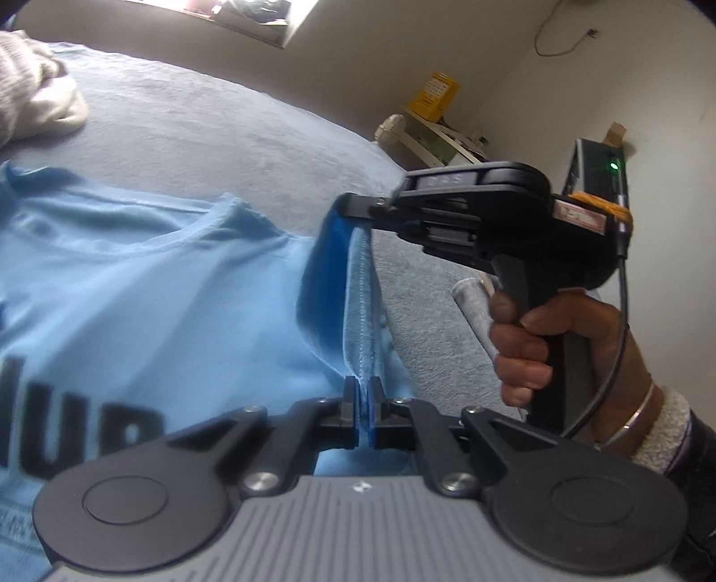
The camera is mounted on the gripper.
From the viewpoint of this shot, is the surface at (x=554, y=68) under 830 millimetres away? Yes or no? no
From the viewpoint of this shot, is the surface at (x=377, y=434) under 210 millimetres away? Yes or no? yes
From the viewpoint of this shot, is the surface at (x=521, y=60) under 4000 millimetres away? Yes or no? yes
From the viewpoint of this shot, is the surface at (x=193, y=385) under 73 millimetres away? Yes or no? no
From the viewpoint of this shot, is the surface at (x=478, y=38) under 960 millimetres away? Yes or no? no
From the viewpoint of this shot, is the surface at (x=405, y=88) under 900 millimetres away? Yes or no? no
